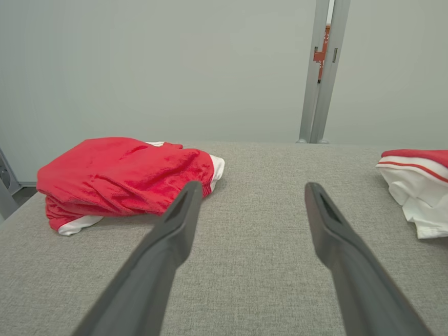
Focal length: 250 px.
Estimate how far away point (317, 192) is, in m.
0.10
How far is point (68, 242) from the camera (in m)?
0.25
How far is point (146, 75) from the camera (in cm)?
67.1
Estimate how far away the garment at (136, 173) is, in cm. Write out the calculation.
Physical size ≈ 17.7 cm
Edges: (46, 195), (213, 156)
Size in the image = √((213 - 46)² + (195 - 156)²) = 171 px
Depth = focal length × physical size / size in the image = 250 × 17.7 / 171 = 25.9 cm
